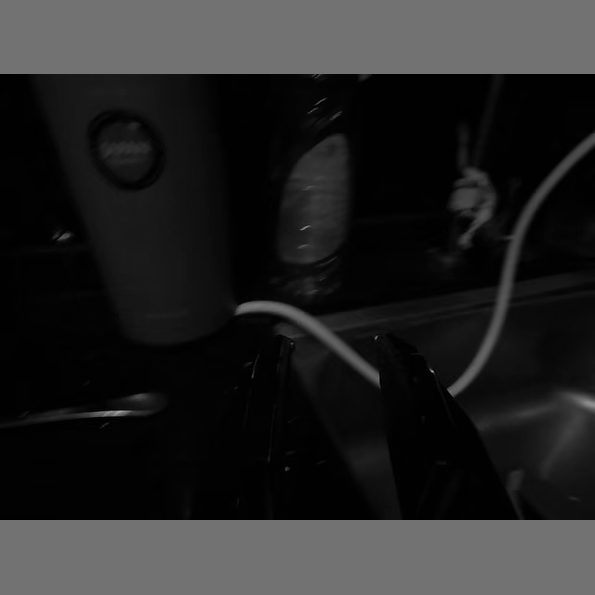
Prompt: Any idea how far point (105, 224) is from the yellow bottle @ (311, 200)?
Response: 191mm

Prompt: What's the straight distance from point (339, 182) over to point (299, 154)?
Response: 47mm

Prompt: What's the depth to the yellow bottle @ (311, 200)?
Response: 371mm

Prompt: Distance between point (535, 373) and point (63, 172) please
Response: 585mm

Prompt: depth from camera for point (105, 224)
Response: 253mm

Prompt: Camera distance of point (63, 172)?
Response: 244mm

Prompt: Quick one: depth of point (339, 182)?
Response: 366mm

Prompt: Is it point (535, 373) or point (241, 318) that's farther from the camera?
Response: Point (535, 373)

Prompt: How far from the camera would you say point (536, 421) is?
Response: 511mm

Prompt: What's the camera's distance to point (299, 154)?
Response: 352mm

